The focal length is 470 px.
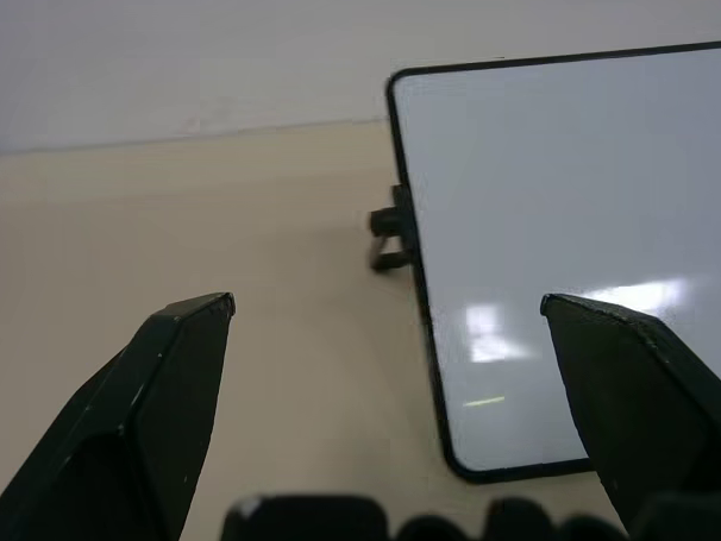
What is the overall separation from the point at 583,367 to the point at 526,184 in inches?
5.99

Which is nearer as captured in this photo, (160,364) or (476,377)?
(160,364)

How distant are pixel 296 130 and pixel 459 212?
7.55 inches

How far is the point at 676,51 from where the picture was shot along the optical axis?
24.7 cm

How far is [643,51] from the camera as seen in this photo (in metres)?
0.247

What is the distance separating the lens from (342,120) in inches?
14.74

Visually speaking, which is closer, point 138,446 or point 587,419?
point 138,446

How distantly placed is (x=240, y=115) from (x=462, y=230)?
0.791 ft

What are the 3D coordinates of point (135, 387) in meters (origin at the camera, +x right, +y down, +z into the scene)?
(-0.031, 0.016, 0.063)

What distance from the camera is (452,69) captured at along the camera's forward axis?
24.5 centimetres

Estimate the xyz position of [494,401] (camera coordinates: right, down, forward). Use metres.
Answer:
(0.055, 0.054, 0.194)

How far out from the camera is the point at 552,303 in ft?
0.342

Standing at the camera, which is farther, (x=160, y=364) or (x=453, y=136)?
(x=453, y=136)

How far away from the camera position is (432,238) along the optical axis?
0.711ft

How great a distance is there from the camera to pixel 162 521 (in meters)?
0.067

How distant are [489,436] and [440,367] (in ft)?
0.109

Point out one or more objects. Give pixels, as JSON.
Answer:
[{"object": "whiteboard", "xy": [566, 255]}]

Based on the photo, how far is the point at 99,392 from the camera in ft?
0.205
